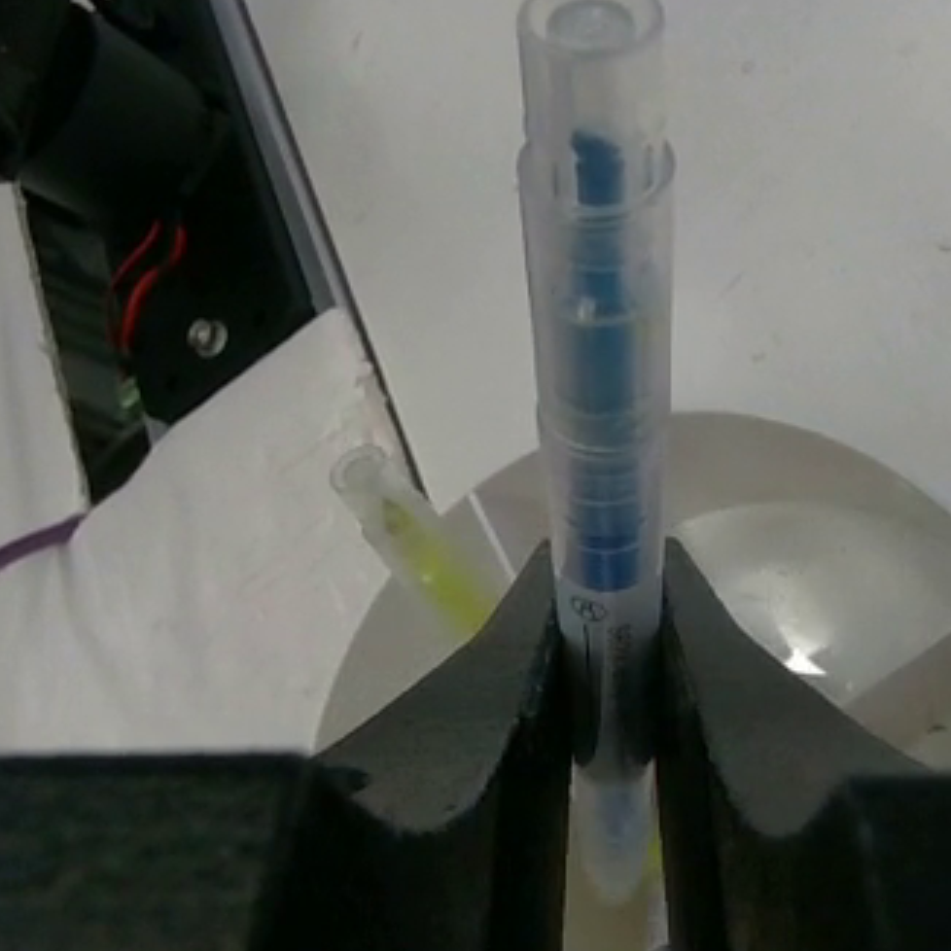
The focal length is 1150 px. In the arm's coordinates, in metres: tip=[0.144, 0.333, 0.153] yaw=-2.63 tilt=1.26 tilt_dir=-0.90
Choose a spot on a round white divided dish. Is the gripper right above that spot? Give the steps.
Round white divided dish: pixel (844, 570)
Where the gripper would land: (864, 654)
Gap right in the image ~ -0.002 m
Gap up in the image ~ 0.018 m
Image right, in the arm's axes = (cos(yaw), sin(yaw)) = (cos(-2.63), sin(-2.63)) = (-0.872, -0.490)
Image up, in the arm's axes = (-sin(yaw), cos(yaw)) = (0.490, -0.872)
Move = gap right * image right + gap up * image up = -0.002 * (-0.872, -0.490) + 0.018 * (0.490, -0.872) = (0.011, -0.015) m
Target = tip + move = (0.144, 0.333) + (0.011, -0.015) = (0.155, 0.318) m
Distance to move = sqrt(0.011**2 + (-0.015)**2) = 0.019 m
Lined up (within 0.02 m)? 0.019 < 0.02, so yes
